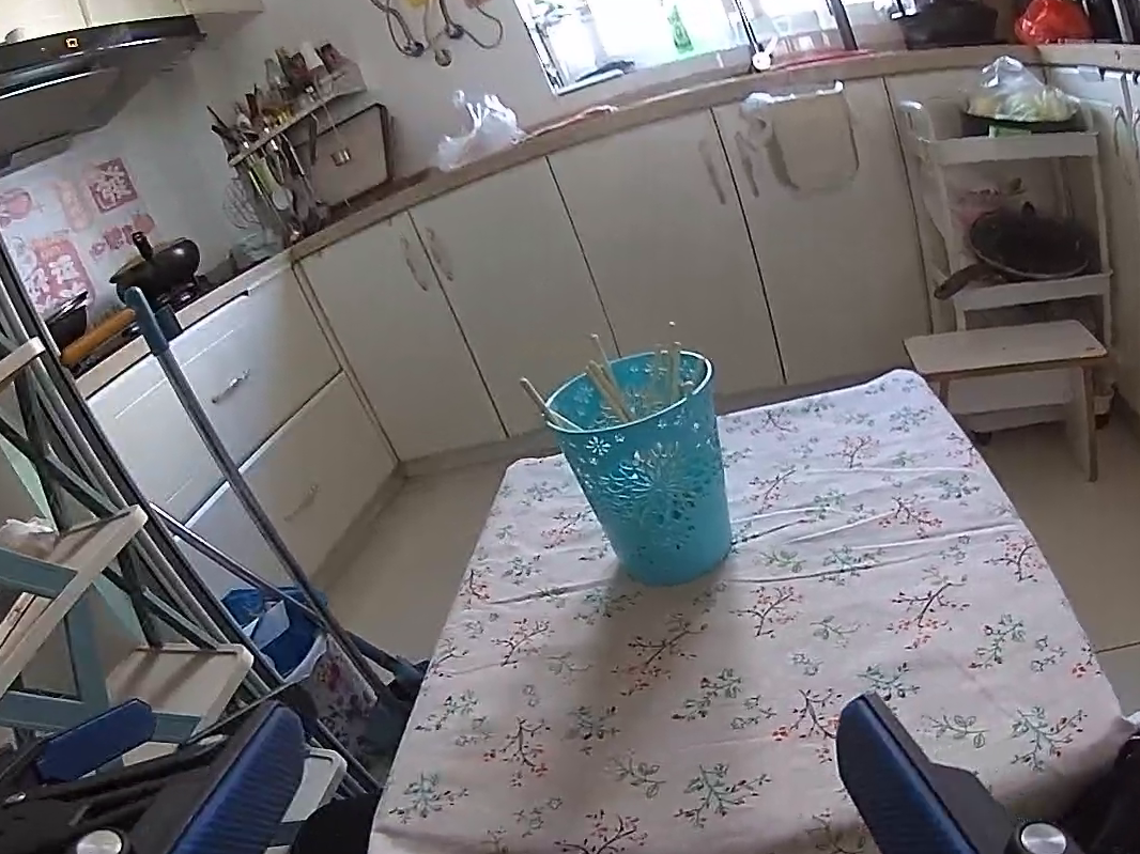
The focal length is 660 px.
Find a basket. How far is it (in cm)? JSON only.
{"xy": [653, 472], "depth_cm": 47.4}
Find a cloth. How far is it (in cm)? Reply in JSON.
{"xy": [782, 665], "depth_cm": 43.2}
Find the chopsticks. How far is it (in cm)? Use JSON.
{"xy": [606, 385], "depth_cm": 54.7}
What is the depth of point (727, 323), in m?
1.431
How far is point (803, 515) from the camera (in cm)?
55.2
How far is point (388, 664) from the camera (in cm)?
104.4
